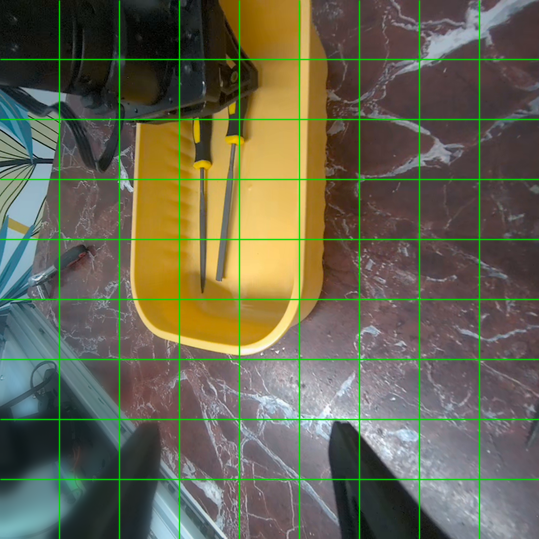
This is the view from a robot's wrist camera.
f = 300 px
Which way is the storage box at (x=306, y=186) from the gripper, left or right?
right
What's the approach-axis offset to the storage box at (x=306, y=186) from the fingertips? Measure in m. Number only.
0.113
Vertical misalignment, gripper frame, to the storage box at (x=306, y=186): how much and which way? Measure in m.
0.048 up
